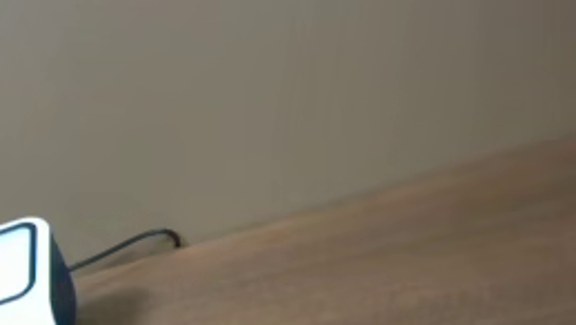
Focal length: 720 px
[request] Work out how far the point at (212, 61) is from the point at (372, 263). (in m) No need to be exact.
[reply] 0.21 m
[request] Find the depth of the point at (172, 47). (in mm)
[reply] 584 mm
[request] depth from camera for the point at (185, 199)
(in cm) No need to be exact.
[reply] 63 cm
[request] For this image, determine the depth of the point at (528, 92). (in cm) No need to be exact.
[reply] 62 cm
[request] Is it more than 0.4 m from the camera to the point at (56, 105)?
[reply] yes
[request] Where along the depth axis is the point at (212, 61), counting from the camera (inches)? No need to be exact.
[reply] 23 in
